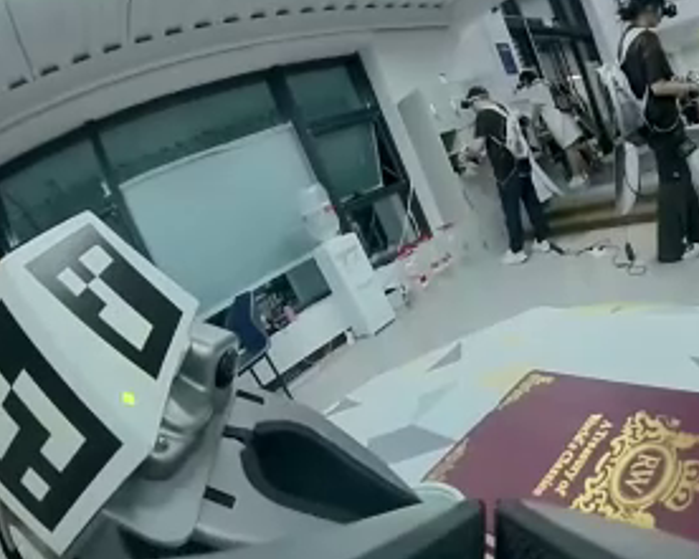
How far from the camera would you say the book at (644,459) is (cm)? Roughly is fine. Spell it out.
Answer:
sixteen centimetres
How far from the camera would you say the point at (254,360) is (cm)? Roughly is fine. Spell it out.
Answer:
two hundred seventy-two centimetres
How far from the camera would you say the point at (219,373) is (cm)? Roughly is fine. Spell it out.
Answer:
sixteen centimetres
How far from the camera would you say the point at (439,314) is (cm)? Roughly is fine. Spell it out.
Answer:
two hundred ninety-two centimetres
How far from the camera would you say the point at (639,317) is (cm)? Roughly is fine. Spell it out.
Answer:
thirty-six centimetres
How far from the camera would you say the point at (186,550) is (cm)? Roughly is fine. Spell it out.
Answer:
eleven centimetres
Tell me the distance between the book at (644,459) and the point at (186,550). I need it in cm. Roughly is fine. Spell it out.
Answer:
twenty-three centimetres
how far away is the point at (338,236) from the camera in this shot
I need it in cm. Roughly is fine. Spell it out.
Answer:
three hundred thirty centimetres
